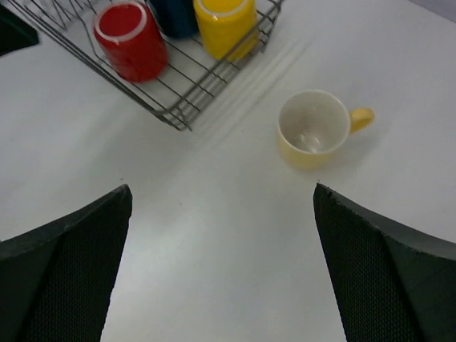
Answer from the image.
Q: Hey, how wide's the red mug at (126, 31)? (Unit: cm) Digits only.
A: 7.9
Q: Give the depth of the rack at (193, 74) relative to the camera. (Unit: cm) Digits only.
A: 50.0
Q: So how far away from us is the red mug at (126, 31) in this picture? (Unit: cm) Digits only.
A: 40.8
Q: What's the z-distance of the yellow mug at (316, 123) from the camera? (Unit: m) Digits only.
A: 0.400
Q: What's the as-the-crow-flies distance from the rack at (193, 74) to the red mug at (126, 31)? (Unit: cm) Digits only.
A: 12.6
